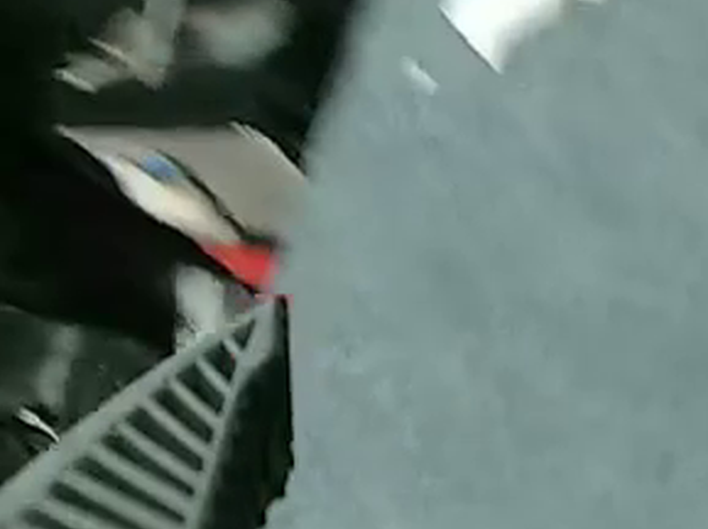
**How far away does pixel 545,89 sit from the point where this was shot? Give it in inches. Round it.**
16 in

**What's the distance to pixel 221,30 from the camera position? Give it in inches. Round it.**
33 in

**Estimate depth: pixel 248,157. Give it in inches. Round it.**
31 in

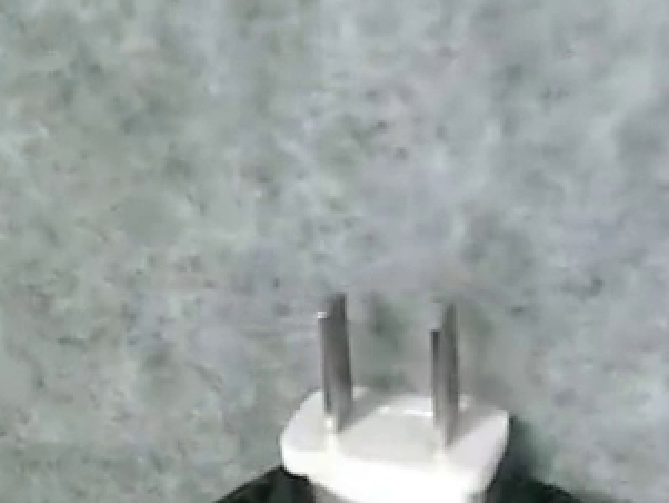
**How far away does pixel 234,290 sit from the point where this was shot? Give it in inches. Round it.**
5 in

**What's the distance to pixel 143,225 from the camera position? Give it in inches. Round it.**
5 in

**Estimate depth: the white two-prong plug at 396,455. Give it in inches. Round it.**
4 in

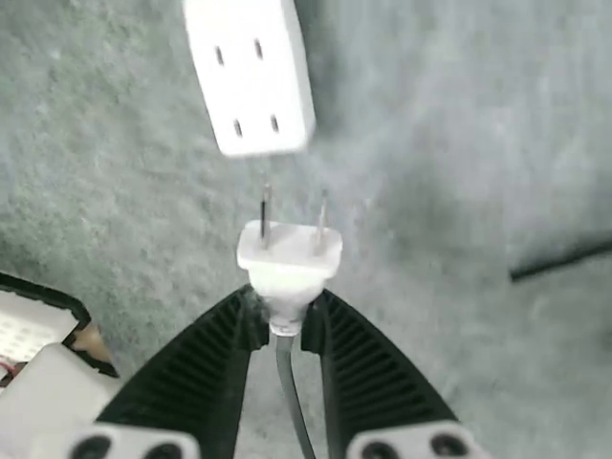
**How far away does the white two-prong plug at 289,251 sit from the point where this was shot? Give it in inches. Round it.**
5 in

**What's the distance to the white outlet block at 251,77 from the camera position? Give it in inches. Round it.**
5 in

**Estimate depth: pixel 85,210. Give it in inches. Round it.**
7 in

